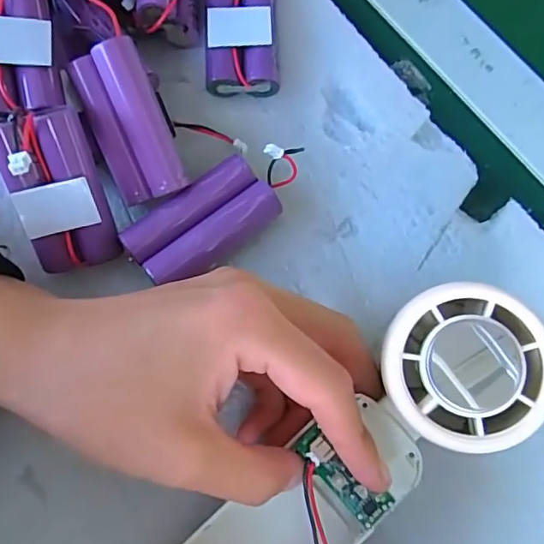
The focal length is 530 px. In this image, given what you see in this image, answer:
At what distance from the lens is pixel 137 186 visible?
23.6 cm

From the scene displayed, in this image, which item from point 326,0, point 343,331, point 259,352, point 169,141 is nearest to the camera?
point 259,352

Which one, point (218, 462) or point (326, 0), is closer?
point (218, 462)

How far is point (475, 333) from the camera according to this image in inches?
6.97

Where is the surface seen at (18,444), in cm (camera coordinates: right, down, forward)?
(-10.6, 7.2, 22.4)

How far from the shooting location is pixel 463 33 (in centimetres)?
28.7

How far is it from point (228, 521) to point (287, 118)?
18.3 cm

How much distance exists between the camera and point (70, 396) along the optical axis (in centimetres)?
16.1

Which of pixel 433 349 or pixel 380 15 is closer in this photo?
pixel 433 349

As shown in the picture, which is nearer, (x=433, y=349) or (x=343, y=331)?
(x=433, y=349)

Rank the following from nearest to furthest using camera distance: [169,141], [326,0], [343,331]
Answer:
[343,331] < [169,141] < [326,0]

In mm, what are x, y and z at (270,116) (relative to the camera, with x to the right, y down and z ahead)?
(-1, -77, 266)

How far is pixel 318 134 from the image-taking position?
26.2 centimetres

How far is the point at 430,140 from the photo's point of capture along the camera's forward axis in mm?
261

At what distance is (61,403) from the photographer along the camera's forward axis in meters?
0.16

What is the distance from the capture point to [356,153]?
0.841ft

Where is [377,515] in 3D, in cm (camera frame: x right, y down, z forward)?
(3.8, 8.8, 19.4)

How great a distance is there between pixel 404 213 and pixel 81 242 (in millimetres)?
145

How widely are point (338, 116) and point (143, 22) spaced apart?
10.3 centimetres

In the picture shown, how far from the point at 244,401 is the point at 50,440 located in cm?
8.3

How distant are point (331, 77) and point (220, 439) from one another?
0.19 m

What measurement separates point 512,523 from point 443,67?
0.22 m

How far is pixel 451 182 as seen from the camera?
25.1 cm
